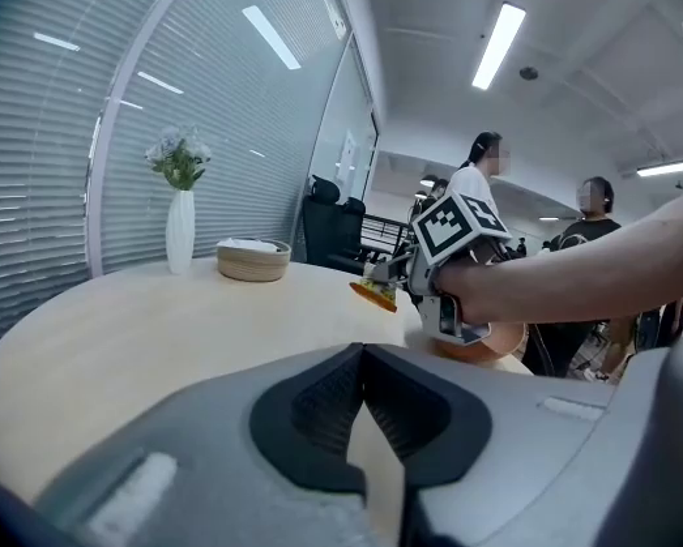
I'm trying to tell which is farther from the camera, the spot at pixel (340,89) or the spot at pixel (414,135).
spot at pixel (414,135)
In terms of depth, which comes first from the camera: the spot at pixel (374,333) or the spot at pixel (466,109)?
spot at pixel (374,333)
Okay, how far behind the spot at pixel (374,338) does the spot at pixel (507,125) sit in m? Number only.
1.65
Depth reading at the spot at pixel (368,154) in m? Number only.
2.79
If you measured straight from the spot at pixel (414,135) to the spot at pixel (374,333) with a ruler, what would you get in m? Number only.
3.54
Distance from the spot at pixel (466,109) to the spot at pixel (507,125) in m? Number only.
0.76
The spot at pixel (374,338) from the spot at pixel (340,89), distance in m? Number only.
1.72
